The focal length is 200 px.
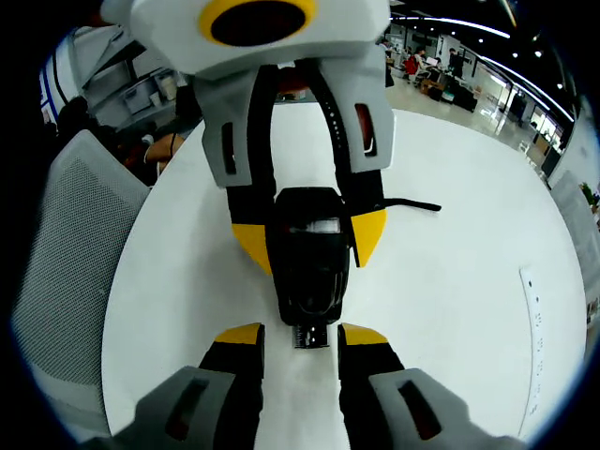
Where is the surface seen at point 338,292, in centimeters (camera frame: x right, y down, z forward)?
(2.2, 3.3, 10.5)

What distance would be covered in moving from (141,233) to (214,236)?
0.129m

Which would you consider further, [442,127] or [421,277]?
[442,127]

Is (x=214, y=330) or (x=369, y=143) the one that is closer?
(x=369, y=143)

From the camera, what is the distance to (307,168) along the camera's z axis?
251mm

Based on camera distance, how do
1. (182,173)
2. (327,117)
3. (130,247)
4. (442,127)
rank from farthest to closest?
(442,127) > (182,173) > (130,247) > (327,117)

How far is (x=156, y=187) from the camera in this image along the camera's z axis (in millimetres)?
263

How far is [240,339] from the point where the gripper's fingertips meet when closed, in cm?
5.4

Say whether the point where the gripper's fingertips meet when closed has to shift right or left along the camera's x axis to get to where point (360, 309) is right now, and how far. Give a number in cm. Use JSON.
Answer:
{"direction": "right", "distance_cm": 4.6}

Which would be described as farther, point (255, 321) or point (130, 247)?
point (130, 247)

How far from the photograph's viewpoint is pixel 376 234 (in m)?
0.104

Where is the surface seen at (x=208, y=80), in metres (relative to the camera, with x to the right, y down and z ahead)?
(-0.043, -0.071, 0.064)

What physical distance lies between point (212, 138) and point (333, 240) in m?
0.079

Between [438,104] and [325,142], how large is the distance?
13.131ft

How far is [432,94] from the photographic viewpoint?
100.40 inches

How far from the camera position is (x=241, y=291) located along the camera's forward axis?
0.543 feet

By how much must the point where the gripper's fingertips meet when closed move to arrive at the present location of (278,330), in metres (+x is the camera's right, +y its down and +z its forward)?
(-0.021, 0.017, 0.020)

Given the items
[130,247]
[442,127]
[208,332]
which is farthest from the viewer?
[442,127]

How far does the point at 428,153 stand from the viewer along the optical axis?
0.894ft

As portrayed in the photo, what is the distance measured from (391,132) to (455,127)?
536 millimetres

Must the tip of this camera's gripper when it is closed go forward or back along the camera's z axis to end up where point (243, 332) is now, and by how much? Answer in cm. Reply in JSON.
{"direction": "back", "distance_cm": 3.5}

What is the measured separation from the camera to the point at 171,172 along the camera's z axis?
11.00 inches

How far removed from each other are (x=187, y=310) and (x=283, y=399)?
4.61 inches

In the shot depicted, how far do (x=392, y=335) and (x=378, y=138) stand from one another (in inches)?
5.73

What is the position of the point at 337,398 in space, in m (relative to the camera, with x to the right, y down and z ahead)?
(0.028, 0.127, 0.110)

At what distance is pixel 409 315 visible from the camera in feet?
0.466

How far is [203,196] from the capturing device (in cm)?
23.6
